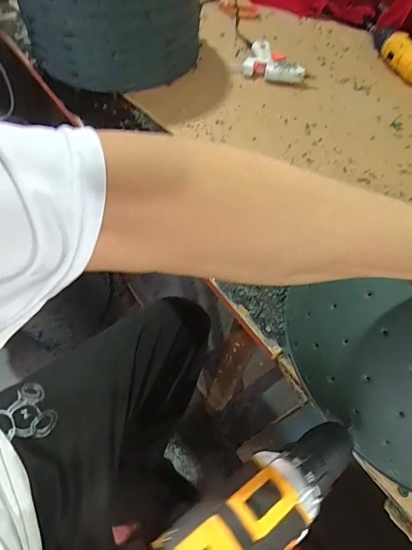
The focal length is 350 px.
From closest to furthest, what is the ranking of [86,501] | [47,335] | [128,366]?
[86,501], [128,366], [47,335]

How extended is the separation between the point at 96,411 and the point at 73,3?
608 mm

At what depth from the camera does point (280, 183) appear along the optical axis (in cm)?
19.1

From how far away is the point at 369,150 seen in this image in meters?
0.566

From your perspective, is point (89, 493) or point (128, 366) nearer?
point (89, 493)

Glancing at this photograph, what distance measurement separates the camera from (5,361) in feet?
3.621

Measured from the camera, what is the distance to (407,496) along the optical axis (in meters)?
0.322

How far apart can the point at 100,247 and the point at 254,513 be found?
0.198 meters

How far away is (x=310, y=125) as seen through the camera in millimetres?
590

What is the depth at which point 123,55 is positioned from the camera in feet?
1.932

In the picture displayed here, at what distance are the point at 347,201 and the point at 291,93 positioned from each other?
532mm

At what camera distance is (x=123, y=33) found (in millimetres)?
544

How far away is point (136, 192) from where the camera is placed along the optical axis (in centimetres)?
16.7

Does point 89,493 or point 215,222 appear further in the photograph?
point 89,493

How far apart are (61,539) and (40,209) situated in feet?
1.439

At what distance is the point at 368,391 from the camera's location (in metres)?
0.297

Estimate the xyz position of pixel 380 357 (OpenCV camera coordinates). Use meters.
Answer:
(0.143, 0.068, 0.289)

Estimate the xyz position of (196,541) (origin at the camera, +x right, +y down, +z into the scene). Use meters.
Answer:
(-0.006, 0.161, 0.214)

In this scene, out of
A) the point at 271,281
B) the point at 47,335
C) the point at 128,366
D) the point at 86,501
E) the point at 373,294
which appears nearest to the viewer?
the point at 271,281

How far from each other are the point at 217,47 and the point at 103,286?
0.656 metres

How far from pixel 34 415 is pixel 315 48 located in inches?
32.78

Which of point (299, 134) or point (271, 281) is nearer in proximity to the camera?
point (271, 281)

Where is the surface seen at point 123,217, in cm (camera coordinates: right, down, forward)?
(-4.0, -2.8, 17.1)
